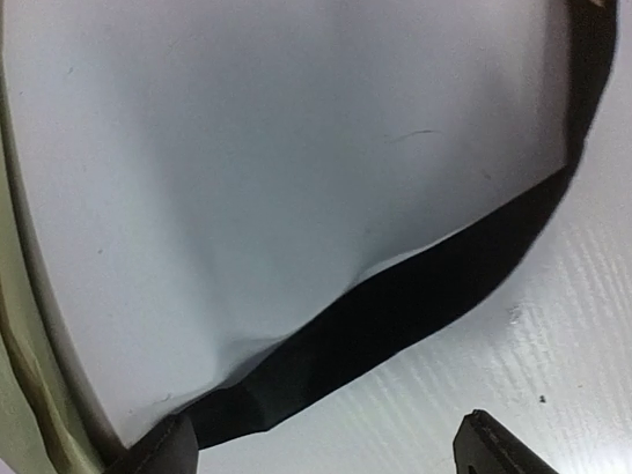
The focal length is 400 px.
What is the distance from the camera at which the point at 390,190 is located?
11.4 cm

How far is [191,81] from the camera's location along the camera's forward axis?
0.398ft

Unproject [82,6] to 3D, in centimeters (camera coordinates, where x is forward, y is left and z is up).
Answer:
(12.5, 9.6, 9.4)

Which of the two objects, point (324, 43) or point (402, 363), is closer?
point (324, 43)

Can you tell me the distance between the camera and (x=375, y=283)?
0.12 metres

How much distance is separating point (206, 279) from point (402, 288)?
0.07 metres

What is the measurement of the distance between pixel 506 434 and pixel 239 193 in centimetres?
10.4

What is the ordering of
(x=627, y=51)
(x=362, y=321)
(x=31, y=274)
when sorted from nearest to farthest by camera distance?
(x=627, y=51)
(x=362, y=321)
(x=31, y=274)

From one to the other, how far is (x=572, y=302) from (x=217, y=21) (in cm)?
14.4

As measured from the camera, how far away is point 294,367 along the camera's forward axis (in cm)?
14.1

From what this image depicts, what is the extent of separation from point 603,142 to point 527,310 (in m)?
0.06

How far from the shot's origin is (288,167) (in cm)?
12.0

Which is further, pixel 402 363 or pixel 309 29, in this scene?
pixel 402 363

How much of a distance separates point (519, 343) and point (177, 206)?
12.5cm

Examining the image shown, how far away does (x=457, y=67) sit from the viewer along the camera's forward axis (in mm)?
98

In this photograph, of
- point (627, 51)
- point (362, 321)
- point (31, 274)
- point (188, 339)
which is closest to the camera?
point (627, 51)

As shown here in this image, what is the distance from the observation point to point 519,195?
0.338 feet

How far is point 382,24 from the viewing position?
0.10 meters

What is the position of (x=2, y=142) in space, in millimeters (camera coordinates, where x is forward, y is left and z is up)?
(159, 162, 49)

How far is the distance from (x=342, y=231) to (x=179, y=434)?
75 mm

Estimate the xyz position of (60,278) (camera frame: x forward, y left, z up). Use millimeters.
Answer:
(169, 126, -20)

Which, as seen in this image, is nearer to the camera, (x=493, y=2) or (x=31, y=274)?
(x=493, y=2)

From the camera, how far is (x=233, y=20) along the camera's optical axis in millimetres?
112
